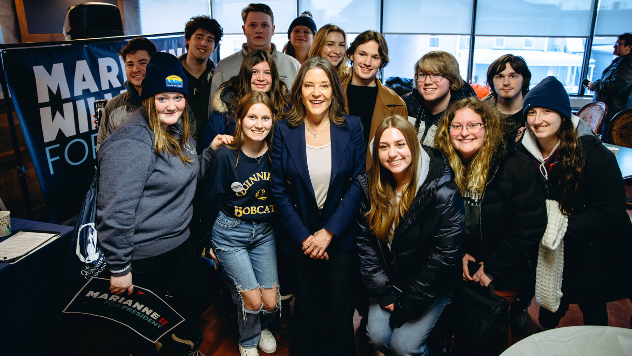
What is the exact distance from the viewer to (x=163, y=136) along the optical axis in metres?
1.61

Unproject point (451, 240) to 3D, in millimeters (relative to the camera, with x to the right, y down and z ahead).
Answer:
(633, 289, 1622)

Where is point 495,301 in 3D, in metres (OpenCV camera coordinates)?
(0.83, 0.57, 1.61)

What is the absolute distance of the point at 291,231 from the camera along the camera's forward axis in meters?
1.83

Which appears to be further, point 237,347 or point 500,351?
point 237,347

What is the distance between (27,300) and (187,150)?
1143 millimetres

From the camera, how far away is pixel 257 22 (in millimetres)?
2818

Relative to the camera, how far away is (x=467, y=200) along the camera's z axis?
175cm

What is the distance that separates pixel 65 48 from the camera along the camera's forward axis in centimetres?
262

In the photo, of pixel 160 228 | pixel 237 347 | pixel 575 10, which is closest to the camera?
pixel 160 228

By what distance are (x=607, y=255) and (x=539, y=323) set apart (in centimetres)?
67

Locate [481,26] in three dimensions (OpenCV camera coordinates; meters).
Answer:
(3.21, -2.92, 6.73)

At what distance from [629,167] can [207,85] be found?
3.34m

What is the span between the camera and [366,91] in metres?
2.34

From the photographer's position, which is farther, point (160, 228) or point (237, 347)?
point (237, 347)

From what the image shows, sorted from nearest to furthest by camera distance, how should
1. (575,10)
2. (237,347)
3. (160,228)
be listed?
(160,228), (237,347), (575,10)

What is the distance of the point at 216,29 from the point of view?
288 cm

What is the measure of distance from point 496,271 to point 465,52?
6.54m

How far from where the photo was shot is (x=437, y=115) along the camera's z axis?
222 centimetres

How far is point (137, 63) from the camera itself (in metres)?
2.42

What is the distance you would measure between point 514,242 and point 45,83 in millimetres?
3088

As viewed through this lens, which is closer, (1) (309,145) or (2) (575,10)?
(1) (309,145)

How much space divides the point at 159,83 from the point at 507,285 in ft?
6.39
